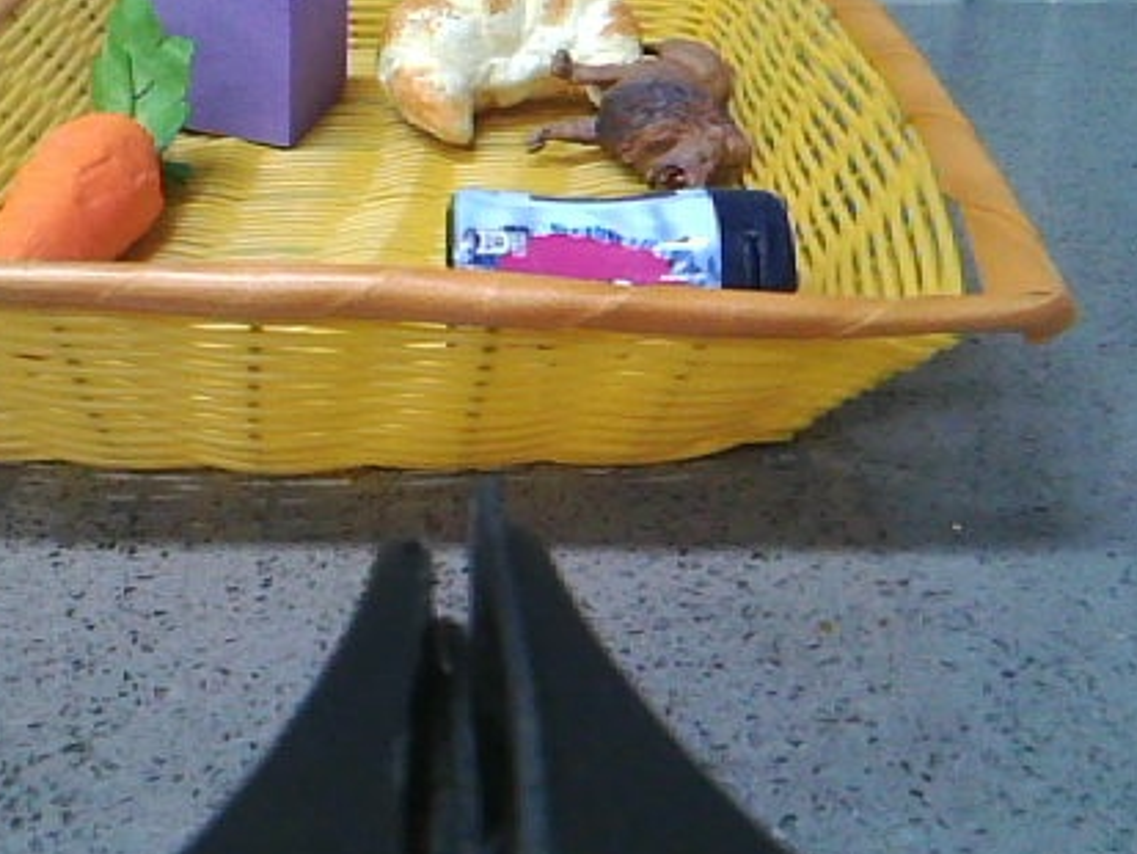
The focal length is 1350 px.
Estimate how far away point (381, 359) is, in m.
0.262
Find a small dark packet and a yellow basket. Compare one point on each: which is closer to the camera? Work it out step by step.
Small dark packet: pixel (626, 235), depth ≈ 30.7 cm
Yellow basket: pixel (312, 356), depth ≈ 26.2 cm
Compare the depths: 26.2 < 30.7
Closer: yellow basket
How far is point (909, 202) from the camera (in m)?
0.317
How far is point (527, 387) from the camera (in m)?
0.271
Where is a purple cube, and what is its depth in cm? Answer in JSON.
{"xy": [246, 26], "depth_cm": 47.6}
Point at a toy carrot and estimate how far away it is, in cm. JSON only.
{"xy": [81, 180], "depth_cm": 38.3}
